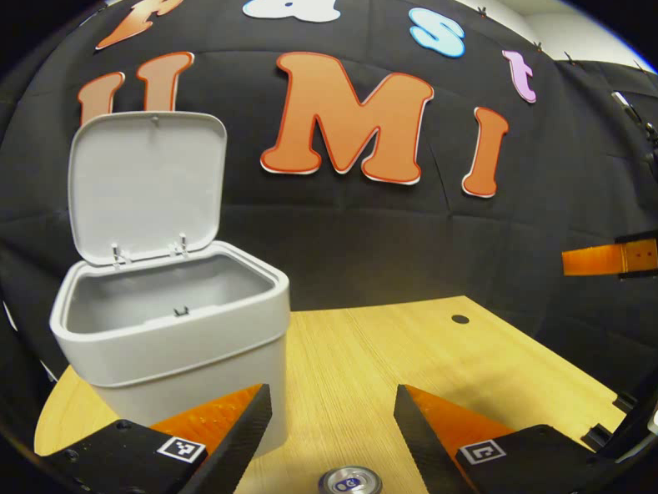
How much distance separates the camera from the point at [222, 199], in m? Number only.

0.533

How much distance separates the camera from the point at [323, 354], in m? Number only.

0.551

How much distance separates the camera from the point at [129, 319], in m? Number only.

0.300

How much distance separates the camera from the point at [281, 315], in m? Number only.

0.232

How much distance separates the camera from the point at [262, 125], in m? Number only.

0.480

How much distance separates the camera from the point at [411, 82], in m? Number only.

0.495

